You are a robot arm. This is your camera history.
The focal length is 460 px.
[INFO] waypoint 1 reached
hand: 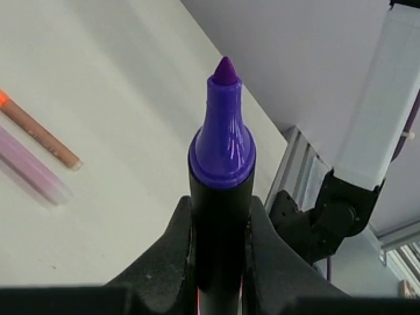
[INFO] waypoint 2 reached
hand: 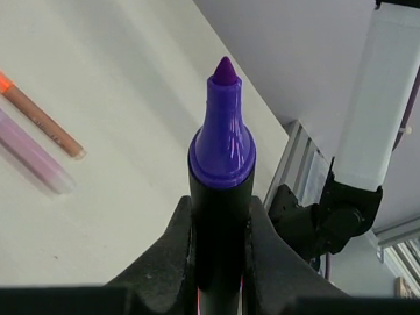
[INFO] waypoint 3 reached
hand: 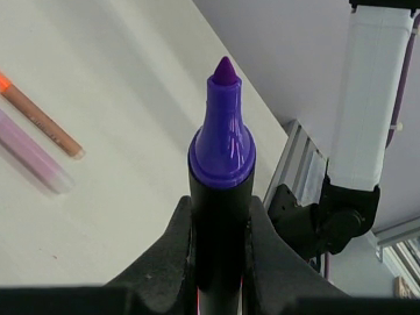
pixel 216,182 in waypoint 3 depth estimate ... 0.106 metres.
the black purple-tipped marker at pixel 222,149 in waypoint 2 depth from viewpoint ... 0.103 metres.
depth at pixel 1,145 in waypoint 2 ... 0.344 metres.
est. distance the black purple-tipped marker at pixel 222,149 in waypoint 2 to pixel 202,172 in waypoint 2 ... 0.008 metres.
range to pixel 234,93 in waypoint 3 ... 0.097 metres.
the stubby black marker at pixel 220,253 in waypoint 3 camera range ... 0.123 metres.
